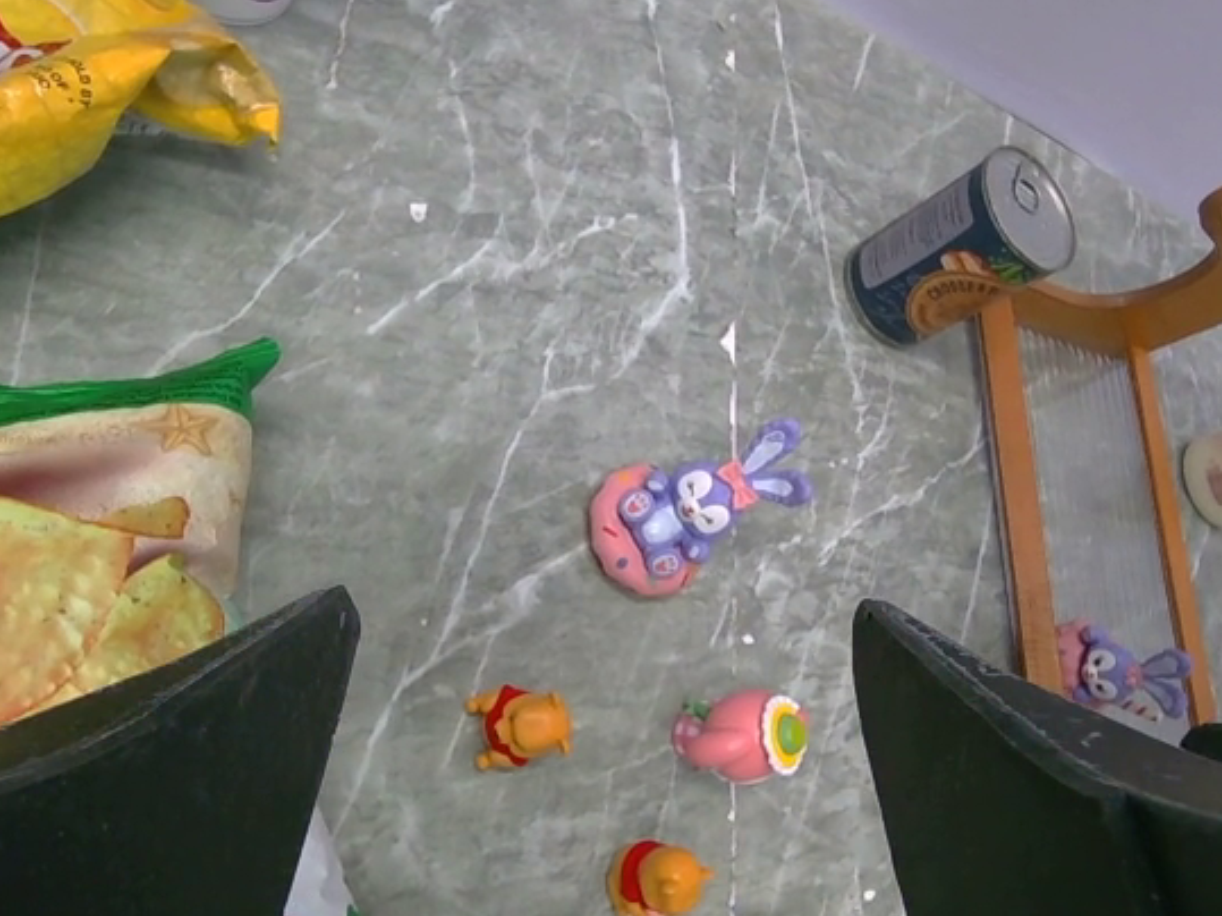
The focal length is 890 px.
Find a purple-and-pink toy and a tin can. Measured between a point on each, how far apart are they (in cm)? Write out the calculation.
Purple-and-pink toy: pixel (654, 524), depth ≈ 39.8 cm
Tin can: pixel (996, 230), depth ≈ 45.6 cm
Offset in the image plane ≈ 23.4 cm
Depth offset = 45.6 − 39.8 = 5.8 cm
Straight-line distance = √(offset in the image plane² + depth offset²) = √(23.4² + 5.8²) = 24.1 cm
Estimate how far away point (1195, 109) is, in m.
0.704
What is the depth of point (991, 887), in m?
0.089
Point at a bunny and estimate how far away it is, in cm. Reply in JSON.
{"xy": [1148, 690], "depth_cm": 51.4}
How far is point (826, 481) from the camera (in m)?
0.497
